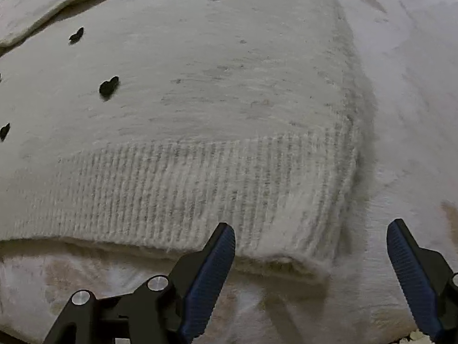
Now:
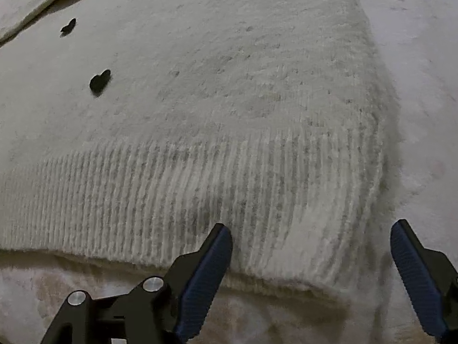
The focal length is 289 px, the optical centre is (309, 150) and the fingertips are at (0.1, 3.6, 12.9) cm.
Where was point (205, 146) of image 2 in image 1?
[203, 145]
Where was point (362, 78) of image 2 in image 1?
[340, 86]
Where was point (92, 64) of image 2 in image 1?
[99, 72]
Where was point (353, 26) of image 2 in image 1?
[335, 39]
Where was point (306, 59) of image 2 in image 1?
[293, 69]
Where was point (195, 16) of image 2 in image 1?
[194, 29]
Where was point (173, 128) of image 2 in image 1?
[175, 129]
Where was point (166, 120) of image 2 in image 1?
[169, 122]
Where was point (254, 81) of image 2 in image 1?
[247, 88]
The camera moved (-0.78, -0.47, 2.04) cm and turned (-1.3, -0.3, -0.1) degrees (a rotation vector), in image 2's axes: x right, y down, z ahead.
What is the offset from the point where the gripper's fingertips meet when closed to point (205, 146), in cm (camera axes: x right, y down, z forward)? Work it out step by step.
Match in image 1: (203, 145)
Lens distortion: small
Without the rotation = (203, 145) rotated by (1.3, 0.3, 0.1) degrees = (205, 138)
Shift in y = 138 - 146 = -8 px, too small to triangulate
Depth by eye ~ 13.4 cm
Right of the camera ~ -5.0 cm
Down from the camera ~ -0.2 cm
From the fingertips = (right, down, depth) - fingertips = (-5.0, -0.2, 13.4) - (0.1, 3.6, 12.9) = (-5.1, -3.8, 0.5) cm
Between the fingers? no
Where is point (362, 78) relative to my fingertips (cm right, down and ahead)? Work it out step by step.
Match in image 1: (340, 86)
Lens distortion: too large to triangulate
Depth by eye ~ 14.2 cm
Right of the camera = (x - centre x) * depth / focal length = (362 - 309) * 14.2 / 289 = 2.6 cm
Down from the camera = (y - centre y) * depth / focal length = (78 - 150) * 14.2 / 289 = -3.5 cm
From the fingertips = (right, down, depth) - fingertips = (2.6, -3.5, 14.2) - (0.1, 3.6, 12.9) = (2.5, -7.1, 1.3) cm
Between the fingers? no
